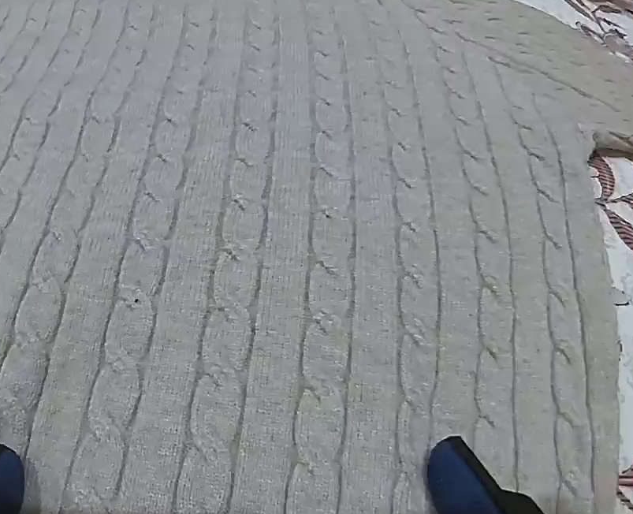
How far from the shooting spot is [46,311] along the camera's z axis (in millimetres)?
117

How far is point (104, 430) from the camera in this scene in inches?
4.07

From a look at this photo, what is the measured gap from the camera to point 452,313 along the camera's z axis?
135mm

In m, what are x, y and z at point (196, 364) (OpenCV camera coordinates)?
(-0.030, 0.027, 0.116)

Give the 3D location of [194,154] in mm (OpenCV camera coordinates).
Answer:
(-39, -34, 155)

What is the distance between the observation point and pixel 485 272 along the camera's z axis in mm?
145

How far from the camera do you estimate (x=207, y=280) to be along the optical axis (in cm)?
13.0

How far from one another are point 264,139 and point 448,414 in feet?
0.343

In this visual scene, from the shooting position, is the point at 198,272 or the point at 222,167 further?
the point at 222,167

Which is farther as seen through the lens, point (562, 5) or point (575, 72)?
point (562, 5)

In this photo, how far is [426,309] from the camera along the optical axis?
13.5cm

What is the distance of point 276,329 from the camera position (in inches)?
4.92

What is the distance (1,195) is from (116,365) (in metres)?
0.077

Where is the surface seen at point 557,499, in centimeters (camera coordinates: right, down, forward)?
(6.9, 6.2, 10.9)

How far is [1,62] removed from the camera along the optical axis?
17.7 centimetres

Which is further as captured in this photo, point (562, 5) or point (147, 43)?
point (562, 5)

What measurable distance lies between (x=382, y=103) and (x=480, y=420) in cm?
12.1

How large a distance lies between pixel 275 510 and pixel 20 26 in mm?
245

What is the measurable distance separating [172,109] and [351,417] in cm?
12.2

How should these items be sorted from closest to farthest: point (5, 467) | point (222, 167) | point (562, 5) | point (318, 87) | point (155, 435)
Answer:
point (5, 467) → point (155, 435) → point (222, 167) → point (318, 87) → point (562, 5)

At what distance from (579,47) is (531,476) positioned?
25.1 cm

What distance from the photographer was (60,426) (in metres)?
0.102

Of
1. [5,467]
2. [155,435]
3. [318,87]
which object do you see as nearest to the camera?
[5,467]
